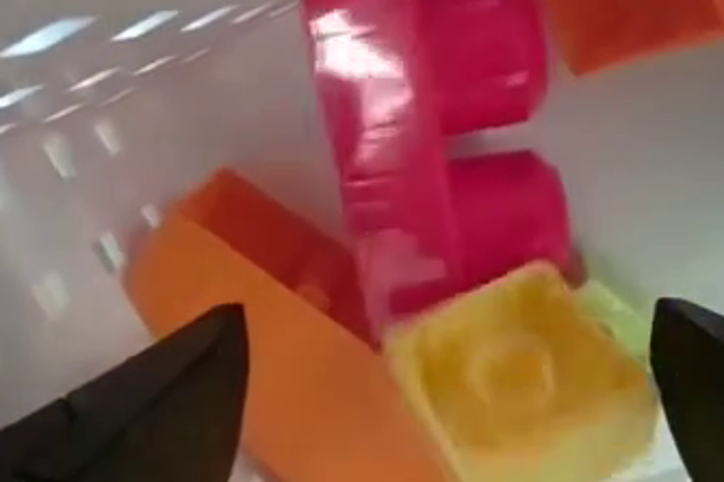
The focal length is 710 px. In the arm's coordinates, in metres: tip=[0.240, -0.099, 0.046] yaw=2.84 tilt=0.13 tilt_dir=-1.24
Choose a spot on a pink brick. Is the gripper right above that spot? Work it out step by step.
Pink brick: pixel (425, 142)
Where the gripper would land: (467, 345)
Error right in the image: about -0.007 m
Error up in the image: about 0.029 m
Image right, in the arm's axes = (cos(yaw), sin(yaw)) = (cos(2.84), sin(2.84)) = (-0.955, 0.297)
Image up, in the arm's axes = (-sin(yaw), cos(yaw)) = (-0.297, -0.955)
Move = error right * image right + error up * image up = -0.007 * (-0.955, 0.297) + 0.029 * (-0.297, -0.955) = (-0.002, -0.030) m
Target = tip + move = (0.240, -0.099) + (-0.002, -0.030) = (0.238, -0.129) m
Distance to move = sqrt((-0.002)^2 + (-0.030)^2) = 0.030 m
Lined up (within 0.02 m)? 0.030 >= 0.02, so no
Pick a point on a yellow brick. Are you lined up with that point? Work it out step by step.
Yellow brick: pixel (523, 402)
Where the gripper would land: (467, 345)
Error right in the image: about 0.008 m
Error up in the image: about -0.007 m
Image right, in the arm's axes = (cos(yaw), sin(yaw)) = (cos(2.84), sin(2.84)) = (-0.955, 0.297)
Image up, in the arm's axes = (-sin(yaw), cos(yaw)) = (-0.297, -0.955)
Move = error right * image right + error up * image up = 0.008 * (-0.955, 0.297) + (-0.007) * (-0.297, -0.955) = (-0.006, 0.009) m
Target = tip + move = (0.240, -0.099) + (-0.006, 0.009) = (0.234, -0.090) m
Distance to move = sqrt((-0.006)^2 + 0.009^2) = 0.011 m
Lined up (within 0.02 m)? 0.011 < 0.02, so yes
